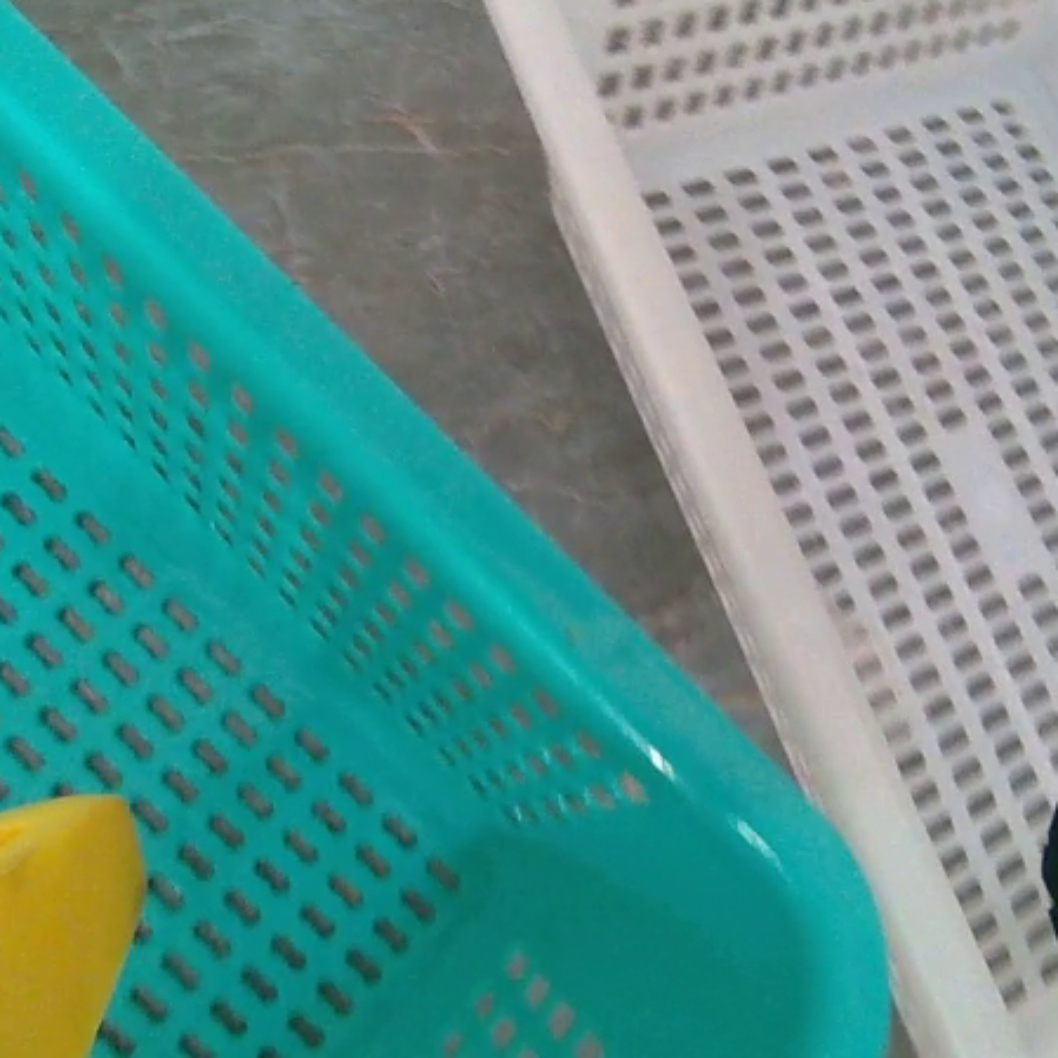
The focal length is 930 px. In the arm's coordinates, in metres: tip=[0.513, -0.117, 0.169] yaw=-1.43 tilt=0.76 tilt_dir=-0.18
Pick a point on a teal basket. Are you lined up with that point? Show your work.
Teal basket: at (166, 561)
Spot straight below the gripper: (429, 784)
Error right in the picture ~ -0.065 m
Error up in the picture ~ 0.052 m
Picture right, in the arm's axes = (cos(yaw), sin(yaw)) = (cos(-1.43), sin(-1.43)) = (0.140, -0.990)
Picture up, in the arm's axes = (-sin(yaw), cos(yaw)) = (0.990, 0.140)
Move = error right * picture right + error up * picture up = -0.065 * (0.140, -0.990) + 0.052 * (0.990, 0.140) = (0.042, 0.072) m
New position = tip + move = (0.513, -0.117) + (0.042, 0.072) = (0.555, -0.045) m
Distance to move = sqrt(0.042**2 + 0.072**2) = 0.083 m
Lined up (within 0.02 m)? 0.083 >= 0.02, so no
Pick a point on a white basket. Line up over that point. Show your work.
White basket: at (950, 220)
Spot straight below the gripper: (429, 784)
Error right in the picture ~ 0.163 m
Error up in the picture ~ 0.174 m
Picture right, in the arm's axes = (cos(yaw), sin(yaw)) = (cos(-1.43), sin(-1.43)) = (0.140, -0.990)
Picture up, in the arm's axes = (-sin(yaw), cos(yaw)) = (0.990, 0.140)
Move = error right * picture right + error up * picture up = 0.163 * (0.140, -0.990) + 0.174 * (0.990, 0.140) = (0.195, -0.137) m
New position = tip + move = (0.513, -0.117) + (0.195, -0.137) = (0.708, -0.254) m
Distance to move = sqrt(0.195**2 + (-0.137)**2) = 0.238 m
Lined up before the move (within 0.02 m)? 0.238 >= 0.02, so no
